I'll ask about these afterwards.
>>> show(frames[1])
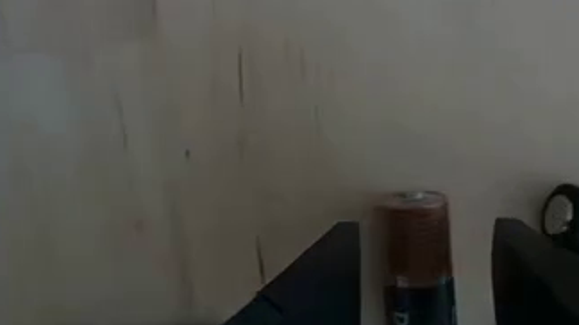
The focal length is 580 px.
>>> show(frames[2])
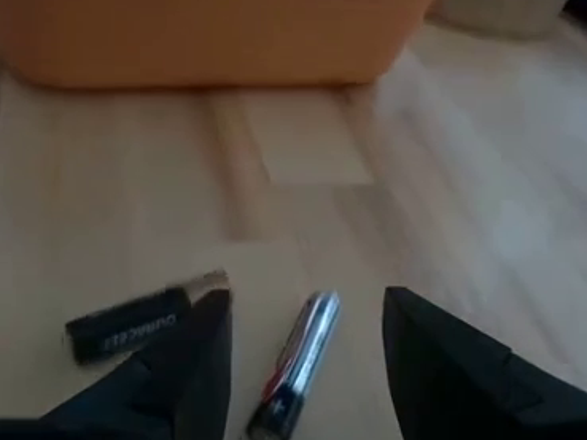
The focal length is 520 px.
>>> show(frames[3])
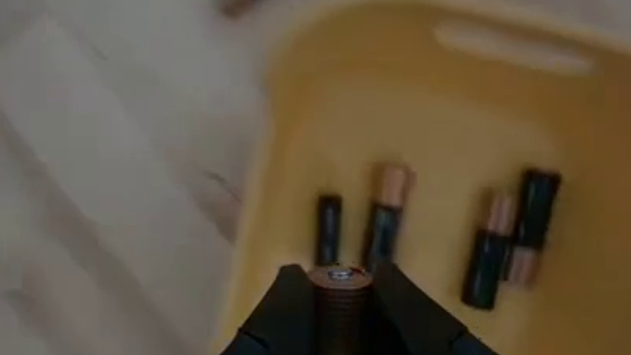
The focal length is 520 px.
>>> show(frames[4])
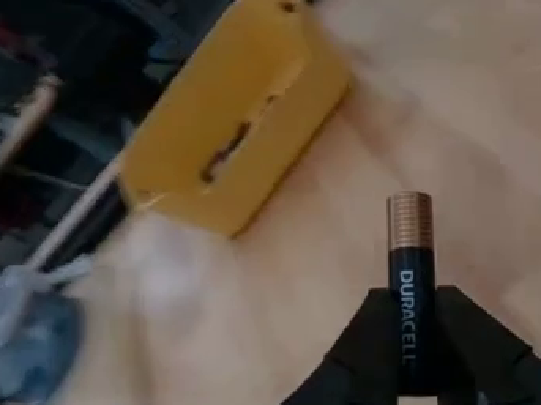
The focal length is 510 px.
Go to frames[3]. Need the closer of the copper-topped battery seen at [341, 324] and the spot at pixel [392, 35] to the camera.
The copper-topped battery seen at [341, 324]
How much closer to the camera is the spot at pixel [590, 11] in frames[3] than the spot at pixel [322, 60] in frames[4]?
6.8 inches
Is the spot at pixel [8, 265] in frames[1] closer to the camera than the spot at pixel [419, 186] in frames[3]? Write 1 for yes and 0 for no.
1
